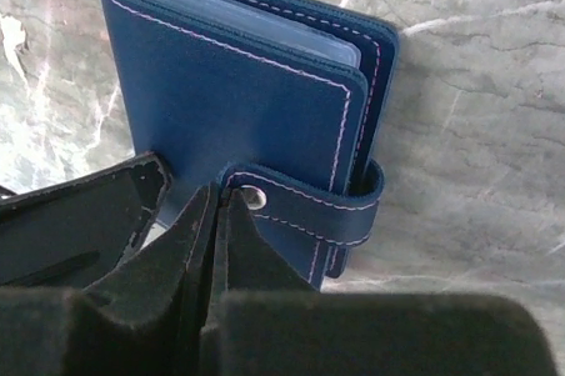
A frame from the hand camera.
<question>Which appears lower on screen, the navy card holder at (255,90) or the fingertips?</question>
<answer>The fingertips.</answer>
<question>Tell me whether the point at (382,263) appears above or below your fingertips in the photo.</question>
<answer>Below.</answer>
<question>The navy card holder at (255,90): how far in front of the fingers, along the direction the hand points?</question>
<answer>About 7 mm.</answer>
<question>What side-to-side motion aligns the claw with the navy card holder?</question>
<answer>Right 9 mm.</answer>
